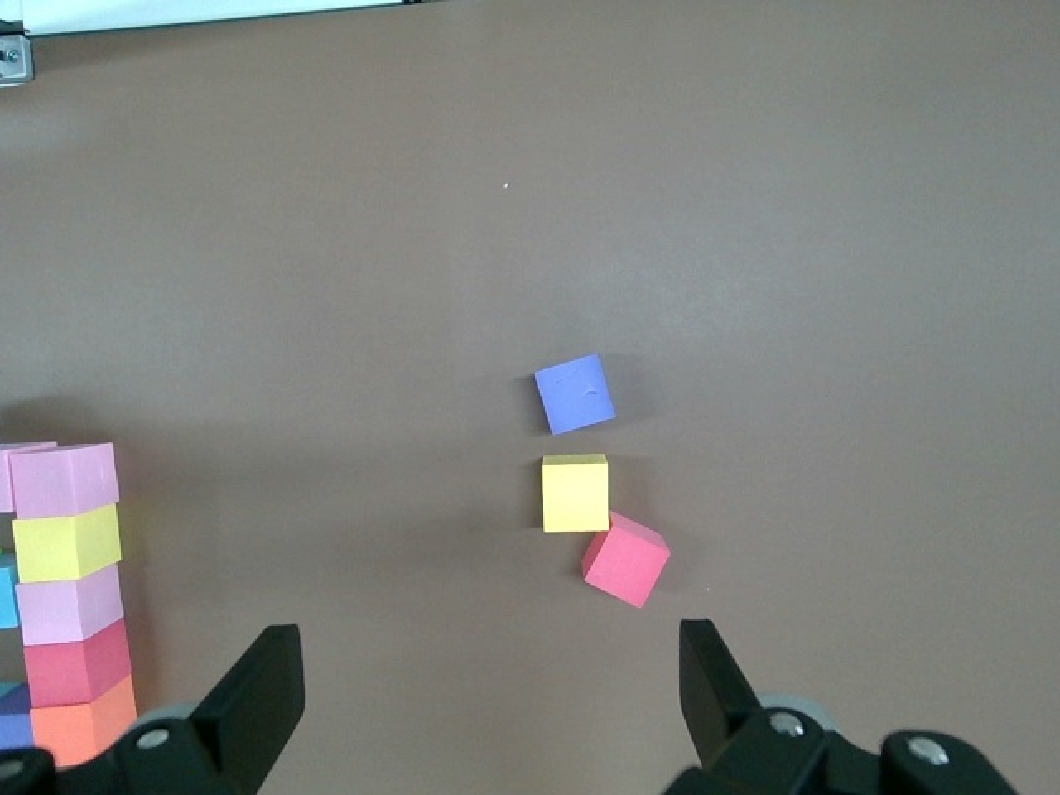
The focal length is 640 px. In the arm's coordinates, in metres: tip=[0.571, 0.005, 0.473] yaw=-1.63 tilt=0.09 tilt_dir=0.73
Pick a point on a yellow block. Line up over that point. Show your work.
Yellow block: pixel (572, 479)
Going straight down, the gripper lands at: (551, 436)
Offset right in the picture ~ 0.020 m
Offset up in the picture ~ -0.033 m
Picture right, in the arm's axes = (cos(yaw), sin(yaw)) = (cos(-1.63), sin(-1.63)) = (-0.059, -0.998)
Picture up, in the arm's axes = (-sin(yaw), cos(yaw)) = (0.998, -0.059)
Move = offset right * picture right + offset up * picture up = 0.020 * (-0.059, -0.998) + (-0.033) * (0.998, -0.059) = (-0.034, -0.018) m
Target = tip + move = (0.571, 0.005) + (-0.034, -0.018) = (0.537, -0.013) m
Length of the move = sqrt((-0.034)**2 + (-0.018)**2) = 0.038 m
Already lined up (within 0.02 m)? 0.038 >= 0.02, so no
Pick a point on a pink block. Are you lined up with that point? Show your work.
Pink block: pixel (623, 562)
Going straight down, the gripper lands at: (551, 436)
Offset right in the picture ~ 0.067 m
Offset up in the picture ~ -0.111 m
Picture right, in the arm's axes = (cos(yaw), sin(yaw)) = (cos(-1.63), sin(-1.63)) = (-0.059, -0.998)
Picture up, in the arm's axes = (-sin(yaw), cos(yaw)) = (0.998, -0.059)
Move = offset right * picture right + offset up * picture up = 0.067 * (-0.059, -0.998) + (-0.111) * (0.998, -0.059) = (-0.115, -0.060) m
Target = tip + move = (0.571, 0.005) + (-0.115, -0.060) = (0.456, -0.055) m
Length of the move = sqrt((-0.115)**2 + (-0.060)**2) = 0.130 m
Lined up (within 0.02 m)? 0.130 >= 0.02, so no
